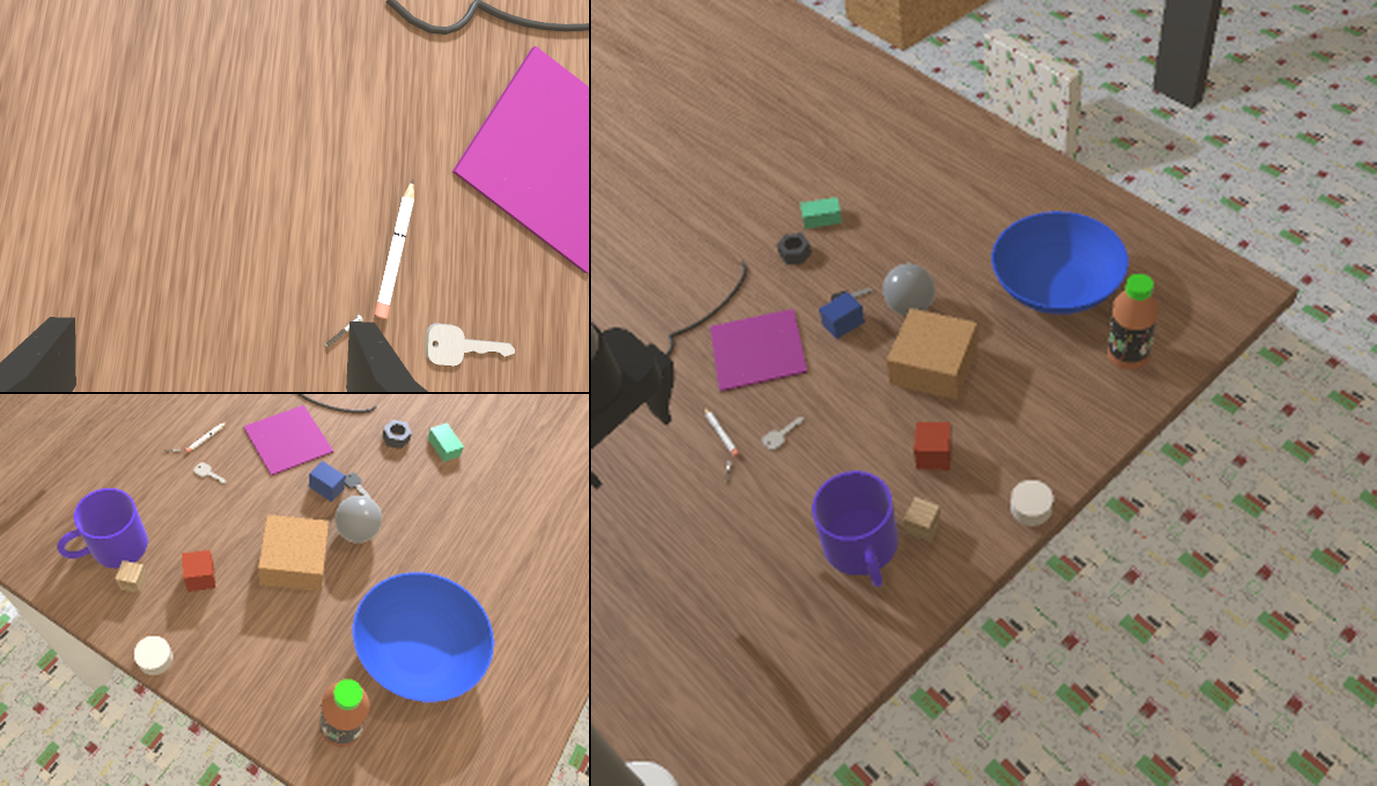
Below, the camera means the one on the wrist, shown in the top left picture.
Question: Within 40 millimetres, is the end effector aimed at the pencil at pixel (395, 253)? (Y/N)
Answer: N

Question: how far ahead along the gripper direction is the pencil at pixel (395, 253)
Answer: 12.6 centimetres or so.

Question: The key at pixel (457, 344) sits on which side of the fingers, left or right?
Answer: Right, I think.

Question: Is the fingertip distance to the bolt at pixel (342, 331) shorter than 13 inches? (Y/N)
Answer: Y

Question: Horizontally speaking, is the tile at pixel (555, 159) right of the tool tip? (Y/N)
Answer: Y

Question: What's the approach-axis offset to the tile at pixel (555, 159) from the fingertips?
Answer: Looks like 15.5 centimetres.

